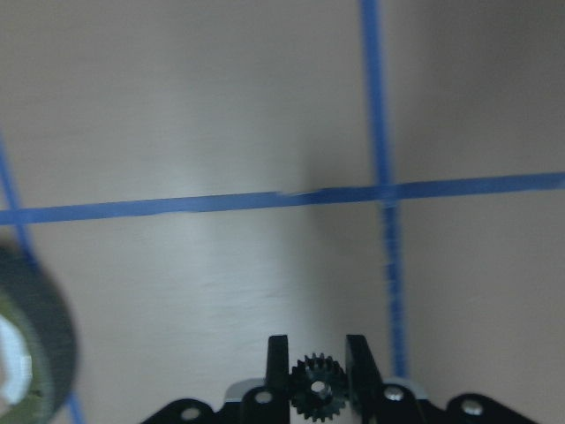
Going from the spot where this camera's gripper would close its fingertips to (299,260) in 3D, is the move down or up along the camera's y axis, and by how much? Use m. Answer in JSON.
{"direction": "up", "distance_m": 0.027}

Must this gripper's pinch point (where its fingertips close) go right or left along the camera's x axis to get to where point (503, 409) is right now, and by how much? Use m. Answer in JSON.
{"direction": "right", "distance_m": 0.044}

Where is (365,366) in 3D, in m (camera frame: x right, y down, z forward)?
(0.026, 0.049, 0.132)

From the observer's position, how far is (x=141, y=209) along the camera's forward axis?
0.856 ft

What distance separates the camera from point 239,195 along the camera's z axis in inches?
10.01

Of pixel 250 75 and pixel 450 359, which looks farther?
pixel 450 359

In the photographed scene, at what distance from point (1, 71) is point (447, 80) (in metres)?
0.258

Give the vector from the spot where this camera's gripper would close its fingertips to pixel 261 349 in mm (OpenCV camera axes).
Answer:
(-29, 37, 126)

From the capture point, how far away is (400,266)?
0.855 ft

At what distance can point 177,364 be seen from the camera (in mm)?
292

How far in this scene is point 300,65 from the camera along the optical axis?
0.229m

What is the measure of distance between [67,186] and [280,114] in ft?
0.470

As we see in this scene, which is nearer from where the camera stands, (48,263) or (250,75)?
(250,75)

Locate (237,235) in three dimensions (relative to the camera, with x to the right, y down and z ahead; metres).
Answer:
(-0.031, 0.014, 0.262)

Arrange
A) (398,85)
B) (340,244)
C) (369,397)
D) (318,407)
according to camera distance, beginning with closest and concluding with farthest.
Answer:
(369,397) → (318,407) → (398,85) → (340,244)

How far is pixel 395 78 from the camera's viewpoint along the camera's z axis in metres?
0.227

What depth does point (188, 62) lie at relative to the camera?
233mm

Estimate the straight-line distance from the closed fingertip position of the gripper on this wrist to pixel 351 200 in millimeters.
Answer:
115

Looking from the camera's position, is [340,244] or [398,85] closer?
[398,85]

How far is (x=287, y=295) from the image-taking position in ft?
0.894

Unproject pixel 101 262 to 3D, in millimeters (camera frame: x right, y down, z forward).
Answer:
(-122, 33, 273)

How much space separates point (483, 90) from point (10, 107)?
0.910 ft

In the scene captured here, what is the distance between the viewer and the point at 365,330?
10.90 inches

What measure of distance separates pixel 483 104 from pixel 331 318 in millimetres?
160

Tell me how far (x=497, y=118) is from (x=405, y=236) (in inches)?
3.32

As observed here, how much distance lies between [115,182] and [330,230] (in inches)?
5.45

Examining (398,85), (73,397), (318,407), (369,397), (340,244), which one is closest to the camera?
(369,397)
